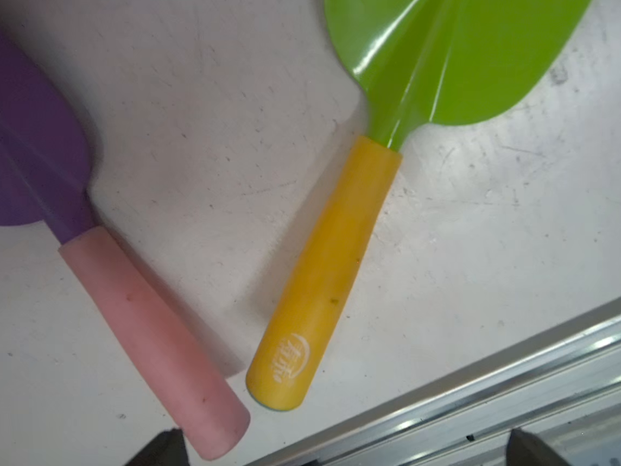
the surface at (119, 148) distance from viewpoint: 140 millimetres
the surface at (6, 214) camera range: 153 millimetres
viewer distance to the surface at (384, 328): 169 millimetres
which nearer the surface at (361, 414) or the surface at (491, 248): the surface at (491, 248)
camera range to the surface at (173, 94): 129 millimetres
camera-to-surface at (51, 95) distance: 127 millimetres
